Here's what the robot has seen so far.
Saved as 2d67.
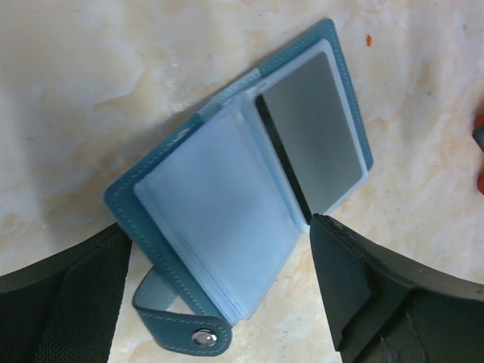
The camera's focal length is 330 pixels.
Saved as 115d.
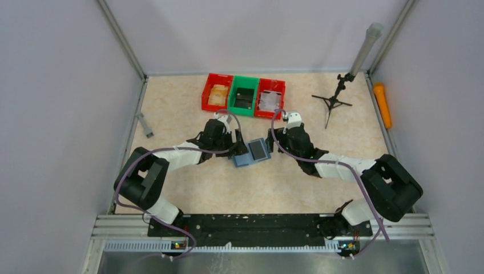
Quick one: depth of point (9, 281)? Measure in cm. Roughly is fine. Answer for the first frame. 7 cm
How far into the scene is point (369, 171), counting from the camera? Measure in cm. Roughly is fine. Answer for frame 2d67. 24 cm
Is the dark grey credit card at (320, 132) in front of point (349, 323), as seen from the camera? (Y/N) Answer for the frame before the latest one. N
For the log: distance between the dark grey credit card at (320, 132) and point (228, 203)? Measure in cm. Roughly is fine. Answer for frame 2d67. 7 cm
